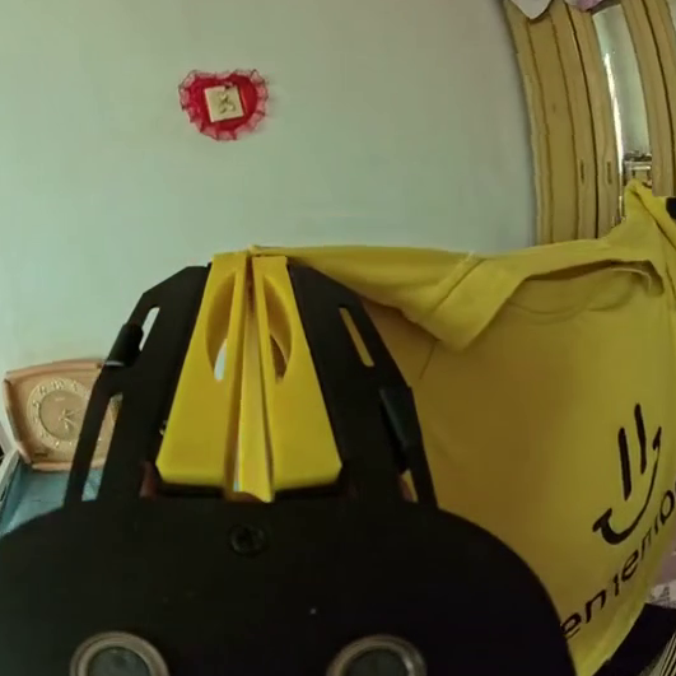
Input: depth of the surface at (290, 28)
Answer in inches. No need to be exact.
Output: 39
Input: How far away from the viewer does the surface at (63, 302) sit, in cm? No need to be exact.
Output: 101
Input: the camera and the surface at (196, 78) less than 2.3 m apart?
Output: yes
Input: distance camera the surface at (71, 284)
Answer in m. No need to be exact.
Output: 1.01
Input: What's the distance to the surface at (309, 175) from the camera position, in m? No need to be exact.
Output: 1.24
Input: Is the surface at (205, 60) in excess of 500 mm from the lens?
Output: yes
